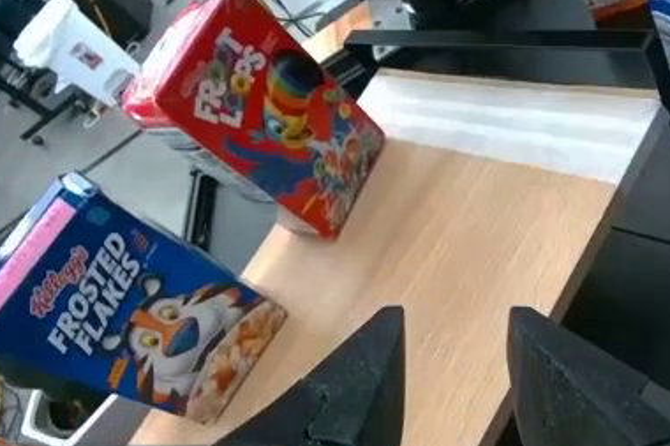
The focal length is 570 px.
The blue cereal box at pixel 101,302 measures 2.9 in across.
